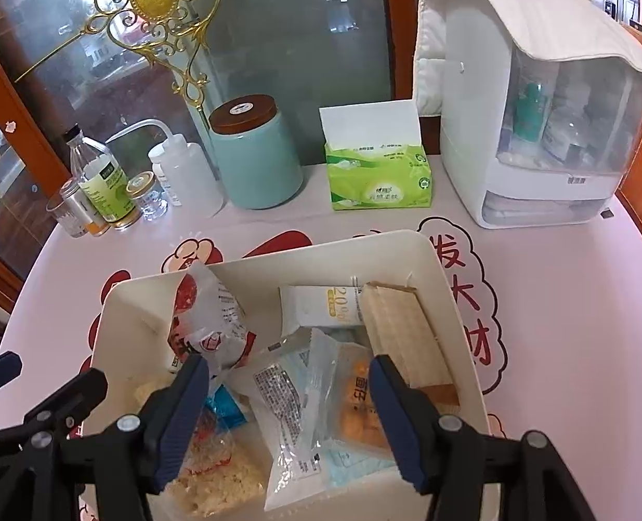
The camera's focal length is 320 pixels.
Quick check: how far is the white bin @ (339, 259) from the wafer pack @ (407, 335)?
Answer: approx. 3.5 in
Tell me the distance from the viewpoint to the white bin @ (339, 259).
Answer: approx. 11.0 in
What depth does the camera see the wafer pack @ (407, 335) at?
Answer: approx. 9.6 in
